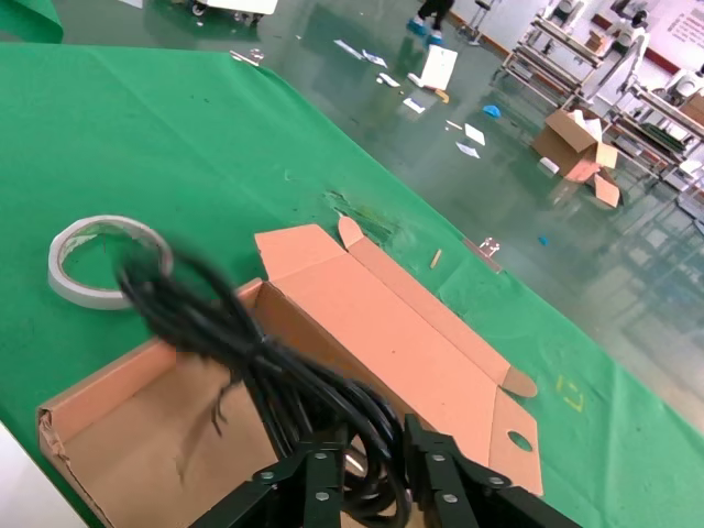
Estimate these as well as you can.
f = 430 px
How far does the camera sit from the spot at (177, 321)? [cm]
17.3 cm.

How far does the camera sit from the spot at (22, 317)? [cm]
30.0 cm.

How far does the camera sit from the spot at (497, 74)? [cm]
585.4 cm.

How far does the camera sit from the spot at (158, 95)? [cm]
56.4 cm.

How far does the camera sit from the spot at (339, 90)? [cm]
306.2 cm.

